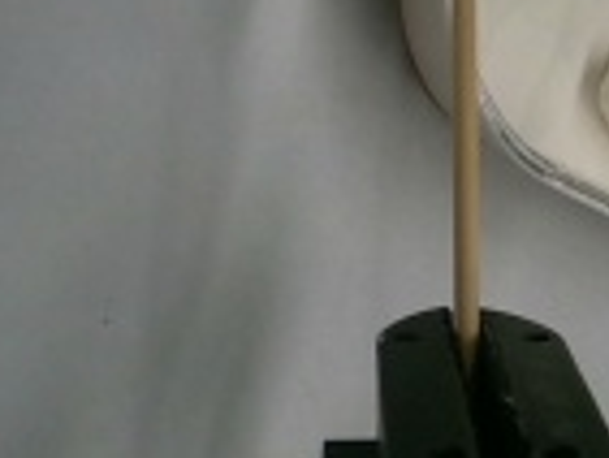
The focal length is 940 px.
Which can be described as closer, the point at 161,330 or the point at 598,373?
the point at 161,330

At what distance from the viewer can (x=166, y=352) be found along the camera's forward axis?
0.392ft

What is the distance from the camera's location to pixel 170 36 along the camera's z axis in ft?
0.388

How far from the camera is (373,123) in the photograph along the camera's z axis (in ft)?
0.445

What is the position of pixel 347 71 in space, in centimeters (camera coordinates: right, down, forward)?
(0.6, -2.2, 13.3)

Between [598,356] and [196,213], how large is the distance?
0.085m

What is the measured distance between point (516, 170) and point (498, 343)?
0.219 feet

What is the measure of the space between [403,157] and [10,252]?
0.190ft

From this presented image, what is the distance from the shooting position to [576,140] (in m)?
0.155

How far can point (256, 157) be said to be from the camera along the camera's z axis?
125 mm

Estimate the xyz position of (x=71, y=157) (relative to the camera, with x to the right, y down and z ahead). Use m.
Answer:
(-0.026, -0.008, 0.112)

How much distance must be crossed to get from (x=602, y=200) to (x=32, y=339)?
0.263 feet

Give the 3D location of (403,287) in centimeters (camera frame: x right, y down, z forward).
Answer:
(1.5, 0.9, 14.0)

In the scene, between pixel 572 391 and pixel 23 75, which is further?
pixel 23 75

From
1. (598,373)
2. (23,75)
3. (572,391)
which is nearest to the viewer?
(572,391)

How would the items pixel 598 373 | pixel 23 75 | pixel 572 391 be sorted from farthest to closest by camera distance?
1. pixel 598 373
2. pixel 23 75
3. pixel 572 391

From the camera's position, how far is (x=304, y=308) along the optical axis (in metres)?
0.131

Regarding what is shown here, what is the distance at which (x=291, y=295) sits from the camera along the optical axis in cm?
12.9

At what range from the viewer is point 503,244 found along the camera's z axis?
5.96 inches

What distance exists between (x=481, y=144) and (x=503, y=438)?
0.247 feet

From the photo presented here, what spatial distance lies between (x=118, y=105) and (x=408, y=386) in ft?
0.171

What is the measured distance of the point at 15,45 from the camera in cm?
10.8
